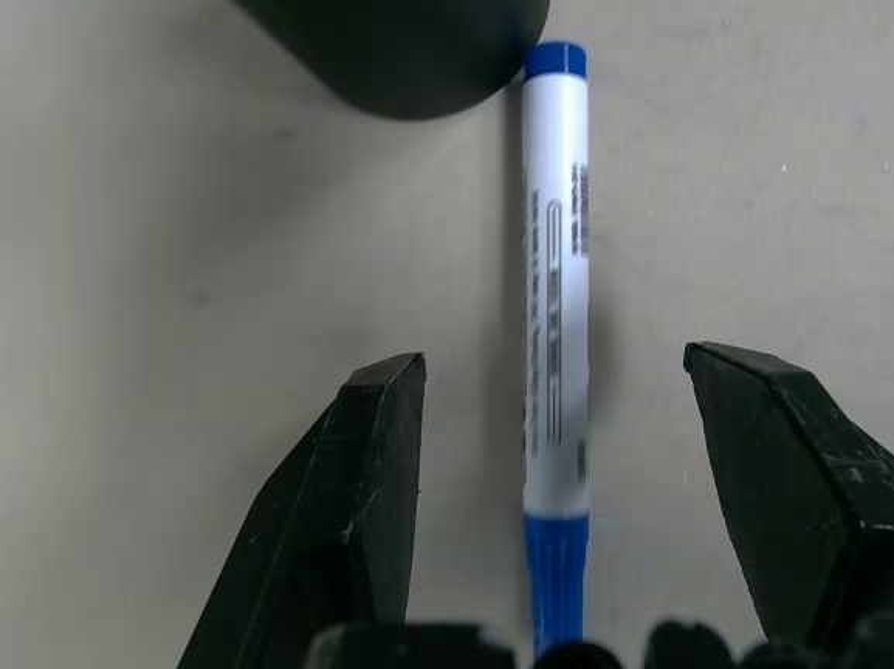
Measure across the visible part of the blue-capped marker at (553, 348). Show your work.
True span ≈ 1.2 cm
Opposite edges: (525, 348), (585, 348)
Span in the image = 585 - 525 = 60 px
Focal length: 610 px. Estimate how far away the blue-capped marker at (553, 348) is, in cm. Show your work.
Distance from the camera = focal length * true span / span in the image = 610 * 1.2 / 60 = 12.2 cm
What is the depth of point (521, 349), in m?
0.13
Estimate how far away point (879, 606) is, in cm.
6.3
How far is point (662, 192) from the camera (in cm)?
13.3
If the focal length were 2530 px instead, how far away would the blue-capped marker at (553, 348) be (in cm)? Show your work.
Distance from the camera = focal length * true span / span in the image = 2530 * 1.2 / 60 = 50.6 cm
